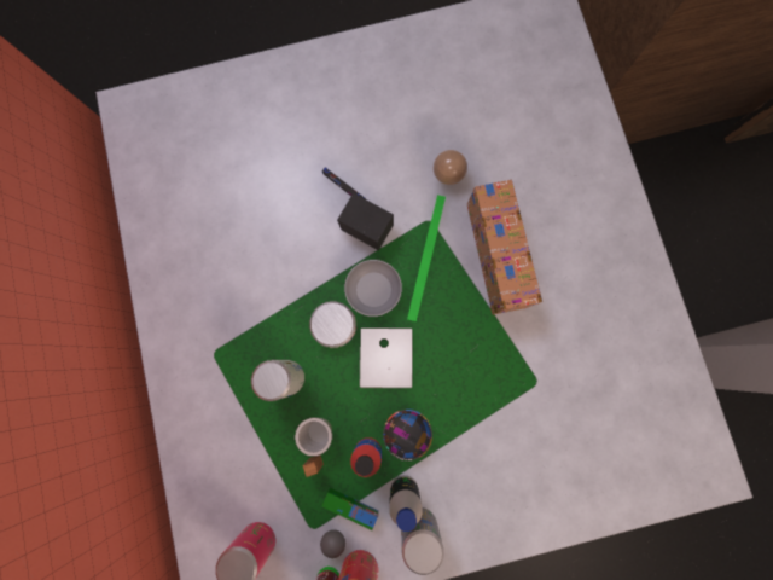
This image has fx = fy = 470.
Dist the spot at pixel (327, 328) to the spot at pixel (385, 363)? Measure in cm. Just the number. 13
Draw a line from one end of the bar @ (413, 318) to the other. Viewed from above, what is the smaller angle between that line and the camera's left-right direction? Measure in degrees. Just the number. 76
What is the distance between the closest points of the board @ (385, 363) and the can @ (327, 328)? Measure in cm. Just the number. 1
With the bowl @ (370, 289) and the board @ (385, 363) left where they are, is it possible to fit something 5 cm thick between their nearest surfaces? no
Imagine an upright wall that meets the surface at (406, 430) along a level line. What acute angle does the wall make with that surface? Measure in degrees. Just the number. 90
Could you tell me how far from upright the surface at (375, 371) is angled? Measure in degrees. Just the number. 90
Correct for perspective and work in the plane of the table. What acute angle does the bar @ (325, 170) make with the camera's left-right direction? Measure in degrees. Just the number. 39
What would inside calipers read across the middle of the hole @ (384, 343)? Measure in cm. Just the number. 2
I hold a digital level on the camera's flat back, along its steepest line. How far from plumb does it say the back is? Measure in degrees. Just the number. 81
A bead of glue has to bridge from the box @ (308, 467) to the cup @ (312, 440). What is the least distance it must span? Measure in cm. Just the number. 1
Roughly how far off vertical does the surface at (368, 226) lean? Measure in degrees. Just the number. 90
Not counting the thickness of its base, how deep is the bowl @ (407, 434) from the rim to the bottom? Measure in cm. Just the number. 3
